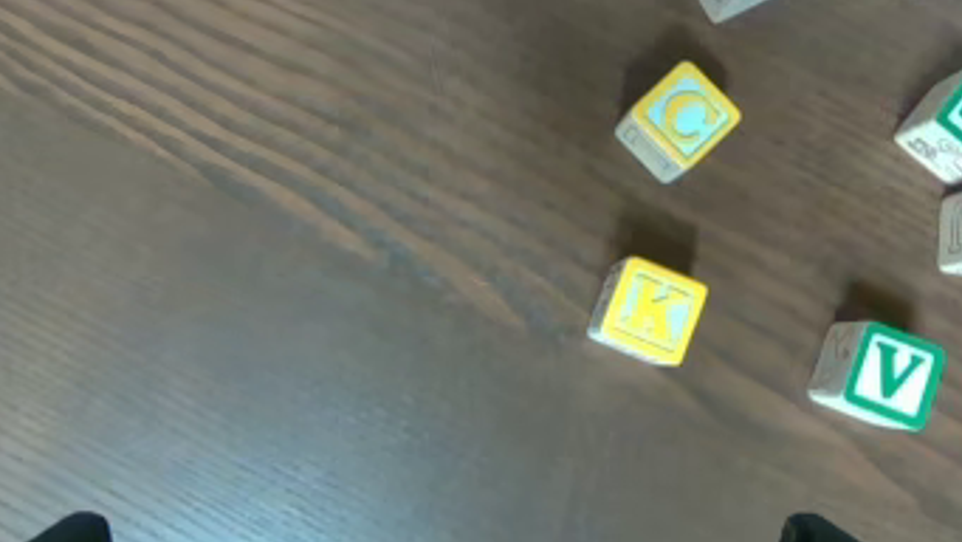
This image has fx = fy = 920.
* **the yellow-faced cube seen at (x=650, y=303) physical width:** 4 centimetres.
